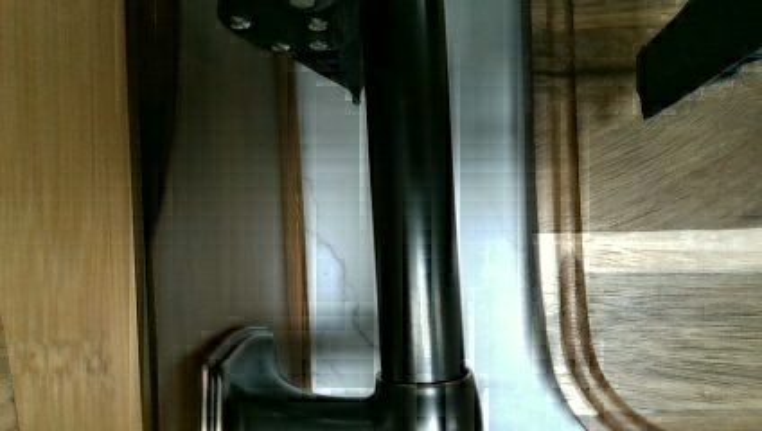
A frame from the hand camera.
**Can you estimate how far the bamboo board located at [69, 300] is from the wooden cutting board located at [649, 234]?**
6.9 inches.

